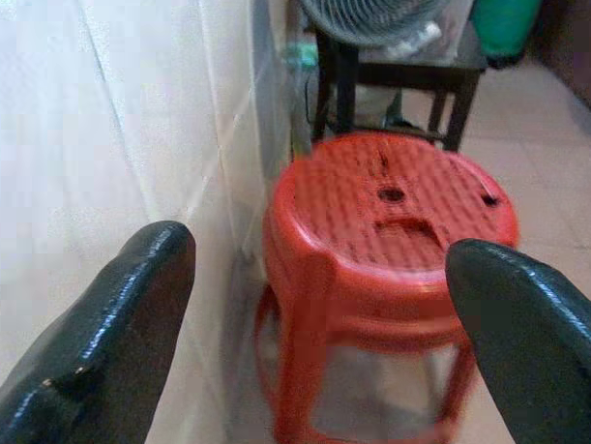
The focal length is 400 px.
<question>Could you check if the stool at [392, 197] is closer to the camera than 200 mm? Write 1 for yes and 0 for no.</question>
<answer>0</answer>
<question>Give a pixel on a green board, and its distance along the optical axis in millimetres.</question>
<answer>Not found</answer>
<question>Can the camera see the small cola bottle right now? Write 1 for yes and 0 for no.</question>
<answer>0</answer>
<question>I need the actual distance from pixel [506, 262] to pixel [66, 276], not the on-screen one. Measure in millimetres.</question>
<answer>233 mm</answer>
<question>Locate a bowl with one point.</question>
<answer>Bowl not visible</answer>
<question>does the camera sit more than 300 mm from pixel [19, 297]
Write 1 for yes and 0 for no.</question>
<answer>0</answer>
